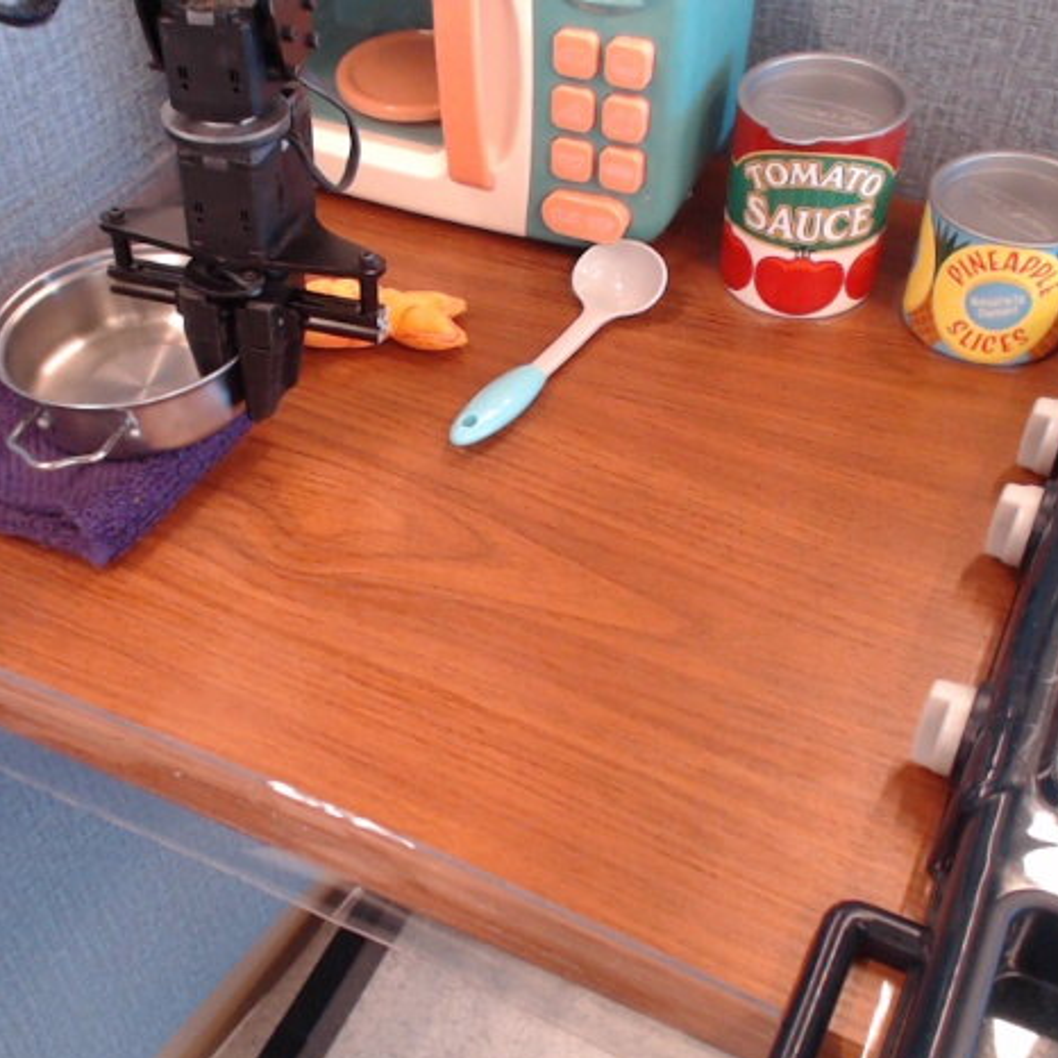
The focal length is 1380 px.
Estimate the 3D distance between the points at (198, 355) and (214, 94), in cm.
9.6
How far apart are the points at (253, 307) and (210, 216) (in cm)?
3.3
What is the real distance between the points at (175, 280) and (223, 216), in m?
0.040
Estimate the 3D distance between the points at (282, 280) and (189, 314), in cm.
3.6
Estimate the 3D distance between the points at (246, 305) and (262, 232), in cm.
2.7
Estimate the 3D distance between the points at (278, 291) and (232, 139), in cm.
5.7
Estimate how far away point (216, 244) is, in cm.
45.8
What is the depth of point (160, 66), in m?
0.434
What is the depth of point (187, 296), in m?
0.470
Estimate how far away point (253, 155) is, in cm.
43.5
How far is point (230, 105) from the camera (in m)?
0.427
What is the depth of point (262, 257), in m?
0.456
